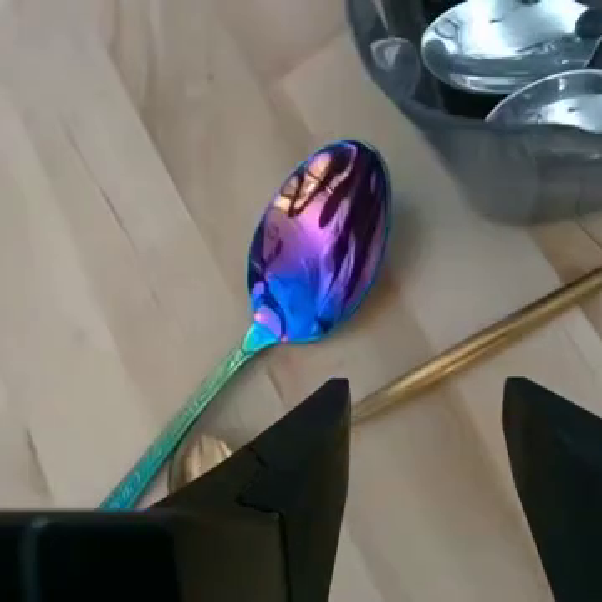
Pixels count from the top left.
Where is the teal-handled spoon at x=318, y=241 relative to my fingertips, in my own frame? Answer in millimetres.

Left 28 mm, up 19 mm, forward 49 mm.

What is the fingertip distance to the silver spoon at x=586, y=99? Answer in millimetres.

91 mm.

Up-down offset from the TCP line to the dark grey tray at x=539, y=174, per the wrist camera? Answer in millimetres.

Up 37 mm.

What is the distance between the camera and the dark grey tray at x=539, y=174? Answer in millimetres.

145 mm.

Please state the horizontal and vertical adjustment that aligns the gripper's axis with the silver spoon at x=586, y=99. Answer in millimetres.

Right 43 mm, up 56 mm.

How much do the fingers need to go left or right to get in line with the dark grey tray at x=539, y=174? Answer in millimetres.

Right 31 mm.

